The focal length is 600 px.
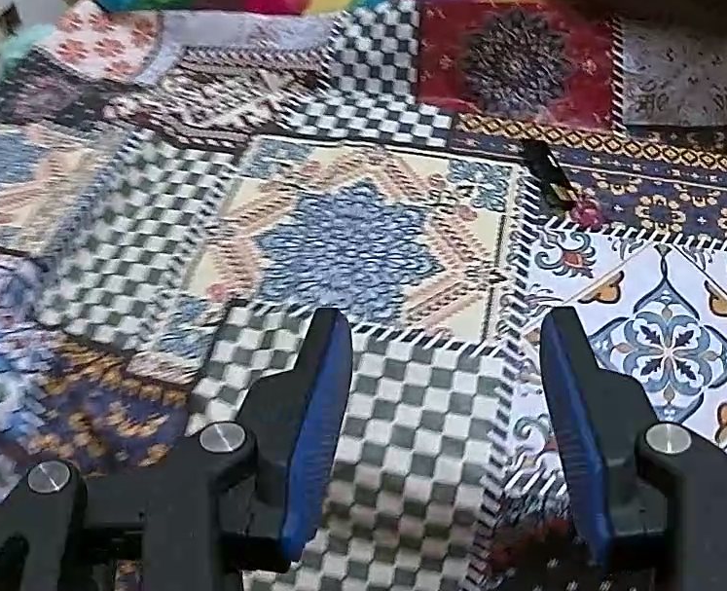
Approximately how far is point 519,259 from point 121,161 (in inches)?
13.50

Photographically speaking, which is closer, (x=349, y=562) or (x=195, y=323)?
(x=349, y=562)

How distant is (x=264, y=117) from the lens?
0.535 metres

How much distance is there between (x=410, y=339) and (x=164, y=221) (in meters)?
0.225

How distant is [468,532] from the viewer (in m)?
0.333

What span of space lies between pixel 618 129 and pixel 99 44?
64.9cm

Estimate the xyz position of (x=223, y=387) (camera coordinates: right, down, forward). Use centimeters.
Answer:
(-9.0, 6.1, 37.7)

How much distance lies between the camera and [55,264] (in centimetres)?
43.2

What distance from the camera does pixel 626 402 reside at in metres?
0.091

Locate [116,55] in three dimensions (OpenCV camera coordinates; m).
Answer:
(-0.334, -0.295, 0.690)

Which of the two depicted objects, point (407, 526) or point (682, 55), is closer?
point (407, 526)

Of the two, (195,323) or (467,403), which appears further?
(195,323)

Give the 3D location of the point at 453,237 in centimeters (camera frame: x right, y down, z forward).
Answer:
(6.5, -4.2, 43.2)

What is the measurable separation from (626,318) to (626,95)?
264mm

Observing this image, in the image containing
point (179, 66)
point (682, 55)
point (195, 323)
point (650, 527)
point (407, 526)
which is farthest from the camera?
point (179, 66)

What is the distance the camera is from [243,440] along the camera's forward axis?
0.292 ft

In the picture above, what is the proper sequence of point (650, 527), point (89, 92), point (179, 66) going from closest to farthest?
1. point (650, 527)
2. point (89, 92)
3. point (179, 66)

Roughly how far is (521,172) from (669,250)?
0.445 feet

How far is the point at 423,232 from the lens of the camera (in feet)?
1.434

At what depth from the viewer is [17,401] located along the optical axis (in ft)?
1.195

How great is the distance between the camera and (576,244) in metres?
0.418

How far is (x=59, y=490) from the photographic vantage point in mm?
78

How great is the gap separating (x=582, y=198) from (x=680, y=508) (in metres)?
0.408
